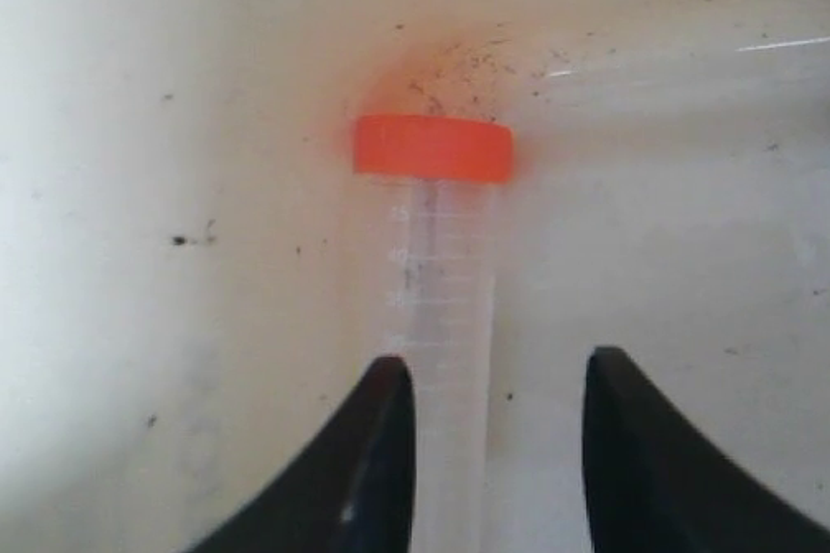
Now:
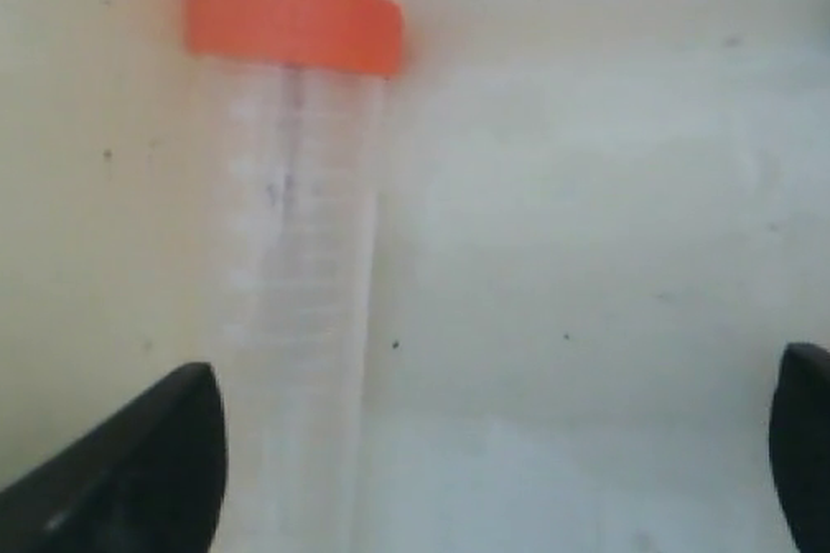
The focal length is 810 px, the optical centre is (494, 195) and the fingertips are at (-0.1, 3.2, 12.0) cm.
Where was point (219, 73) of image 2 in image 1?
[375, 186]
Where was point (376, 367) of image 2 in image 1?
[495, 415]
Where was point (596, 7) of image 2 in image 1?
[663, 123]
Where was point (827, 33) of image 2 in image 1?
out of view
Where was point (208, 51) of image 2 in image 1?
[369, 171]
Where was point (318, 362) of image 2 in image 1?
[454, 406]
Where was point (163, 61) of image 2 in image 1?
[337, 179]
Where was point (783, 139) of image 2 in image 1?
[817, 222]
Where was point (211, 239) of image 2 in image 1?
[372, 311]
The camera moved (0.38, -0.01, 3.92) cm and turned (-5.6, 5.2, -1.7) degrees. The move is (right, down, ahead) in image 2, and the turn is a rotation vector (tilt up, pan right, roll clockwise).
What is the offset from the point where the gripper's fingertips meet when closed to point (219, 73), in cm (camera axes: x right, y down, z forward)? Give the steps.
Same point in image 1: (375, 186)
Lens distortion: small
With the camera's turn undone = (375, 186) rotated by (5.6, -5.2, 1.7) degrees = (299, 101)
Disparity in x = 299 - 219 = 80 px
Pixels from centre = 299 - 494 = -195 px
Depth = (focal length * move right - pixels from centre * move ahead) / disparity = (810 * 0.38 - (-195) * 3.92) / 80 = (307.8 - (-764.4)) / 80 = 1072.2 / 80 = 13.4 cm
Right of the camera = (x - centre x) * depth / focal length = (219 - 494) * 13.4 / 810 = -4.5 cm
Down from the camera = (y - centre y) * depth / focal length = (73 - 195) * 13.4 / 810 = -2.0 cm
From the fingertips = (right, down, depth) - fingertips = (-4.5, -2.0, 13.4) - (-0.1, 3.2, 12.0) = (-4.4, -5.2, 1.4) cm
Between the fingers? no
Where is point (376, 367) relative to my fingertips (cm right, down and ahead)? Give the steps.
Same point in image 1: (495, 415)
Lens distortion: small
With the camera's turn undone = (495, 415) rotated by (5.6, -5.2, 1.7) degrees = (417, 332)
Disparity in x = 417 - 376 = 41 px
Pixels from centre = 417 - 494 = -77 px
Depth = (focal length * move right - pixels from centre * move ahead) / disparity = (810 * 0.38 - (-77) * 3.92) / 41 = (307.8 - (-301.84)) / 41 = 609.64 / 41 = 14.9 cm
Right of the camera = (x - centre x) * depth / focal length = (376 - 494) * 14.9 / 810 = -2.2 cm
Down from the camera = (y - centre y) * depth / focal length = (367 - 195) * 14.9 / 810 = 3.2 cm
From the fingertips = (right, down, depth) - fingertips = (-2.2, 3.2, 14.9) - (-0.1, 3.2, 12.0) = (-2.1, 0.0, 2.9) cm
Between the fingers? no
